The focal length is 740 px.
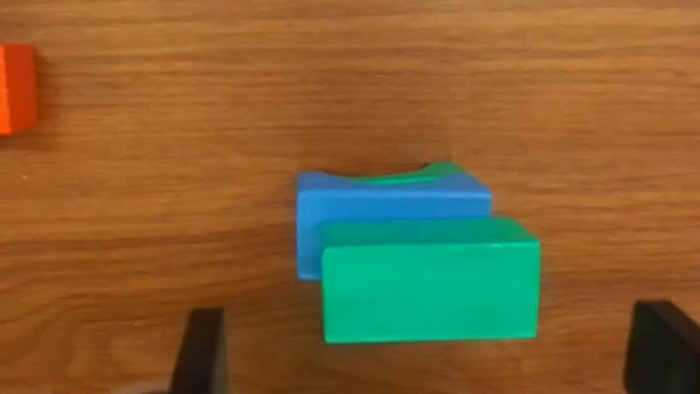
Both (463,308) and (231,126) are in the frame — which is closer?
(463,308)

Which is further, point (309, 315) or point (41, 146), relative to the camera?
point (309, 315)

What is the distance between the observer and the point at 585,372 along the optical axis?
0.315 meters

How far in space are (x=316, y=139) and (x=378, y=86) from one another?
3.1cm

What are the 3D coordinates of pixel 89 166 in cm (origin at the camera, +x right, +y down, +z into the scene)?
(-10.2, -1.2, 28.6)

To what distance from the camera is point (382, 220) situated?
0.231m

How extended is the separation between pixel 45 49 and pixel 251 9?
0.079m

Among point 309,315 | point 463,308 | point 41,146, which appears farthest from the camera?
point 309,315

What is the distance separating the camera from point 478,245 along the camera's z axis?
20.9cm

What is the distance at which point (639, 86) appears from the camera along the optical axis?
289 mm

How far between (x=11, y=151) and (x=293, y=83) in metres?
0.113

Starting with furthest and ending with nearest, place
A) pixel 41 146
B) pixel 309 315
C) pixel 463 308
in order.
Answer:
pixel 309 315 > pixel 41 146 > pixel 463 308

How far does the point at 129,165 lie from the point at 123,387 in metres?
0.096

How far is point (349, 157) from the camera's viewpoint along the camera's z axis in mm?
290

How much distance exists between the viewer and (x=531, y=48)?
284 mm

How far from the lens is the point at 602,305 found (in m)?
0.308

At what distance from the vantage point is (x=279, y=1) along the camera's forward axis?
27.6 cm

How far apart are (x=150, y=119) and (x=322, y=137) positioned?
66mm

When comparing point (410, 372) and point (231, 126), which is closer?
point (231, 126)

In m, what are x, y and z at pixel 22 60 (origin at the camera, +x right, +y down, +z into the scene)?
(-0.117, -0.049, 0.264)

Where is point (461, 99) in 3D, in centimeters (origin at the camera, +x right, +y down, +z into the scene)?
(4.2, -3.6, 28.7)

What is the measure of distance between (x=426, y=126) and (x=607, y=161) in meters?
0.072

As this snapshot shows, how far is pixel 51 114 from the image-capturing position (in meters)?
0.281
